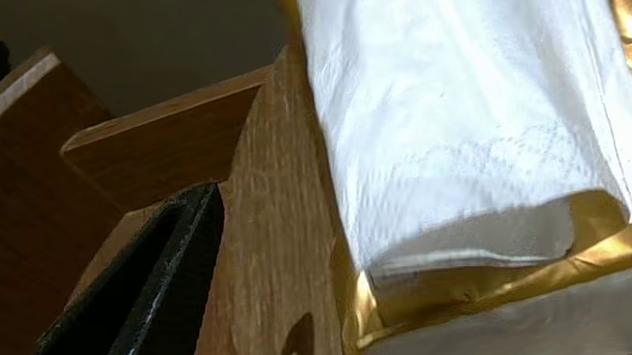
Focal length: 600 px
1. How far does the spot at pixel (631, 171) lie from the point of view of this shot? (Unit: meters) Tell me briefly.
The estimated depth of the spot at pixel (631, 171) from the camera is 0.112 meters.
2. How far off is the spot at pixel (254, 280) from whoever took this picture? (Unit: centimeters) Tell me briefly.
The spot at pixel (254, 280) lies at roughly 20.8 centimeters from the camera.
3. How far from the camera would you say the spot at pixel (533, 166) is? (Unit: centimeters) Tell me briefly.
In this image, the depth of the spot at pixel (533, 166) is roughly 10.3 centimeters.
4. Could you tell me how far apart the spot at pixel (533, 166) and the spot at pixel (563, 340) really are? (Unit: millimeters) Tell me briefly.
Straight-line distance, the spot at pixel (533, 166) to the spot at pixel (563, 340): 52 millimeters.
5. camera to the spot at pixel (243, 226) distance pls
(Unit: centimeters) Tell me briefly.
From the lens, the spot at pixel (243, 226) is about 22.5 centimeters away.
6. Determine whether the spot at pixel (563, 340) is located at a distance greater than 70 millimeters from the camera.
yes
